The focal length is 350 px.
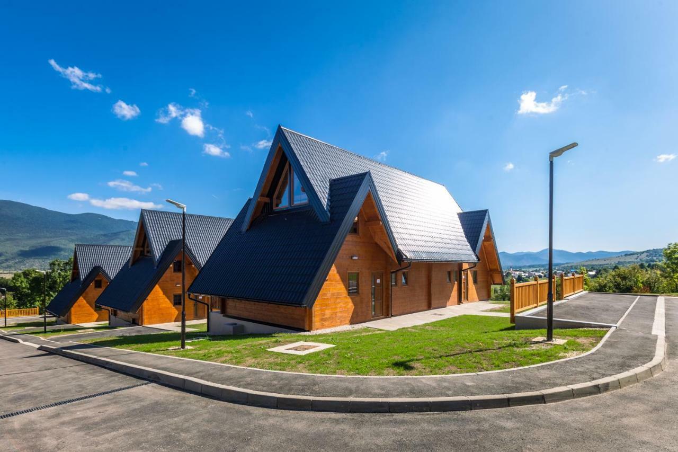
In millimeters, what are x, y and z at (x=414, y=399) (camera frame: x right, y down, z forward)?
(1349, 3096, 6340)

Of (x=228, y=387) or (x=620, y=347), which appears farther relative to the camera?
(x=620, y=347)

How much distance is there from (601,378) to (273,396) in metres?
6.51

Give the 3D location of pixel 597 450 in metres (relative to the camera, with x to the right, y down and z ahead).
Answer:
(3.46, 3.00, 4.74)

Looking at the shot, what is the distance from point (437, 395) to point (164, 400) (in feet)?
17.9

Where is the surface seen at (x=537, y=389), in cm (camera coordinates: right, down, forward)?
(370, 303, 660)

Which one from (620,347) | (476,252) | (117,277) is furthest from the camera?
(117,277)

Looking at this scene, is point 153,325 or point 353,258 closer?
point 353,258

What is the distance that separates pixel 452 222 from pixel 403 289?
848 centimetres

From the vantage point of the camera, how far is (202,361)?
976 centimetres

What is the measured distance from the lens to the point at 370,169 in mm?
22797

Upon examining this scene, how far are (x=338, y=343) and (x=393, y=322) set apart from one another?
624 centimetres

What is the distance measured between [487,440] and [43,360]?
52.2 ft

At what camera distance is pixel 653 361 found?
8.07 metres

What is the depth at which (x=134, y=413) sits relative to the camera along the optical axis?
6.62m

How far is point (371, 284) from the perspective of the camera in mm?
17547

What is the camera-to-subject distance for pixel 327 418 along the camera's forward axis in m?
6.10

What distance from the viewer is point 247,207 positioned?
77.3 feet

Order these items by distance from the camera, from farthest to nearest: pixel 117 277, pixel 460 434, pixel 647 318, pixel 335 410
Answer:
pixel 117 277
pixel 647 318
pixel 335 410
pixel 460 434

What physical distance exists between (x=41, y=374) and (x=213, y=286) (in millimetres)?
8657

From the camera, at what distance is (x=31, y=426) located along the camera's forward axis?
631cm

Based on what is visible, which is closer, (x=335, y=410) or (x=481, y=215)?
(x=335, y=410)

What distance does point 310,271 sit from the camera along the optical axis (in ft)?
47.1
